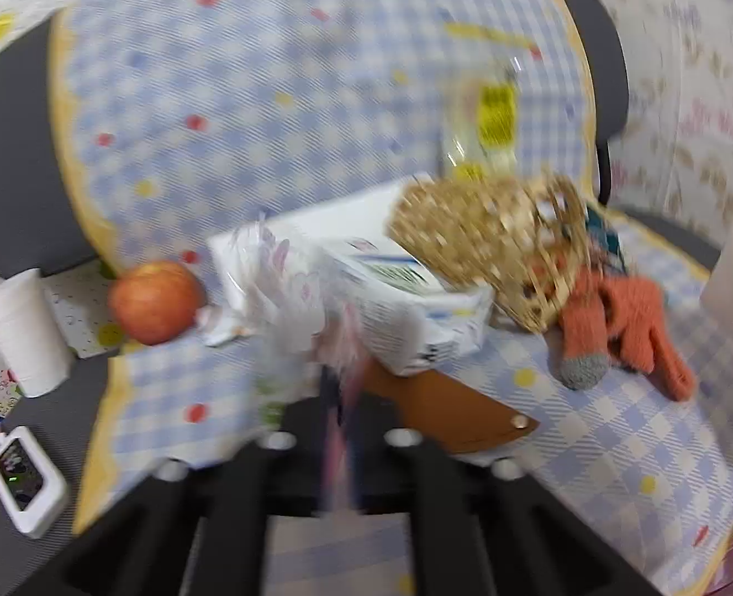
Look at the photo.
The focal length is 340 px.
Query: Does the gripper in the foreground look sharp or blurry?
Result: It looks blurry
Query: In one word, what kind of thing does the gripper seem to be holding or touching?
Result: Plastic
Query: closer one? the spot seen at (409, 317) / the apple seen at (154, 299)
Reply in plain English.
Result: Out of the spot seen at (409, 317) and the apple seen at (154, 299), closest to the camera is the spot seen at (409, 317).
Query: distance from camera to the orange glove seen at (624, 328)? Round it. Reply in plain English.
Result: The distance between the camera and the orange glove seen at (624, 328) comes out to 0.16 m.
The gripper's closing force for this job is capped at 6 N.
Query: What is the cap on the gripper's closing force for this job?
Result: 6 N
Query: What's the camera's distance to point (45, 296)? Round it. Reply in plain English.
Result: In this image, the depth of point (45, 296) is roughly 0.21 m.
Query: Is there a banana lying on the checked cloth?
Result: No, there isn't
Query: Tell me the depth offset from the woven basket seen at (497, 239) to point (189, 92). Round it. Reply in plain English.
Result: The depth of point (189, 92) exceeds that of the woven basket seen at (497, 239) by 0.03 m.
